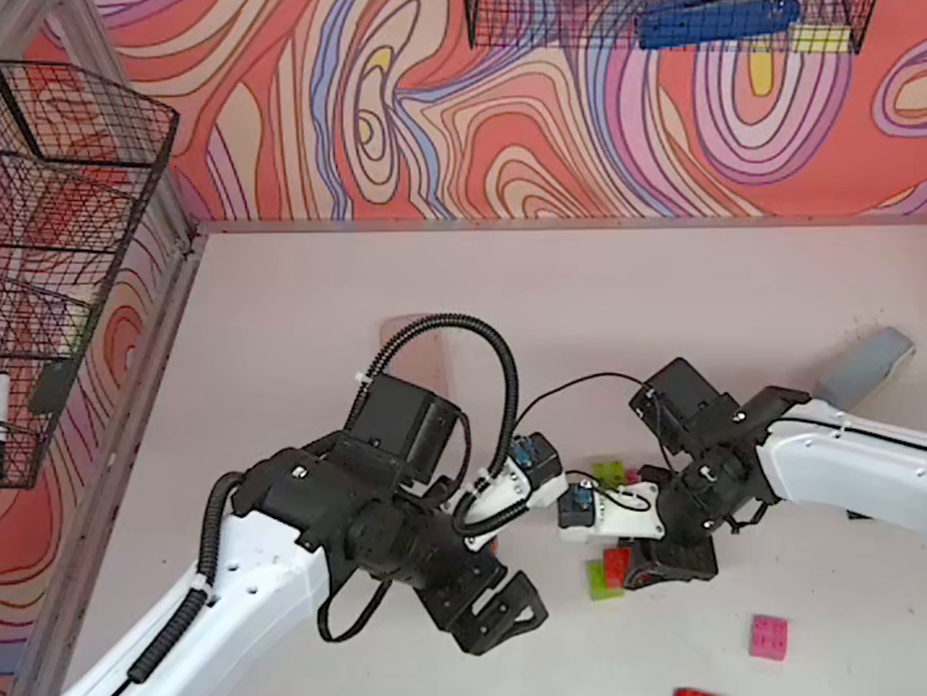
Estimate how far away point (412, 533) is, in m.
0.651
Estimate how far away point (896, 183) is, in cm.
122.3
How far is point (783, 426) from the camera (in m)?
0.680
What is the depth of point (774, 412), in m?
0.707
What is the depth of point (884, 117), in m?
1.157
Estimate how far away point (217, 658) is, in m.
0.475
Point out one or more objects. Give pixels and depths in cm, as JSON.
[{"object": "magenta lego brick", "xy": [769, 636], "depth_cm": 87.3}]
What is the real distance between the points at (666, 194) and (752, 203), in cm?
11.4
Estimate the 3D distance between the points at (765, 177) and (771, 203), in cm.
4.5
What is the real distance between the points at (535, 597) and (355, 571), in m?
0.167
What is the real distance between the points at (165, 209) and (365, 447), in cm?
73.5
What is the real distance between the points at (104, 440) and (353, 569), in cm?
65.1
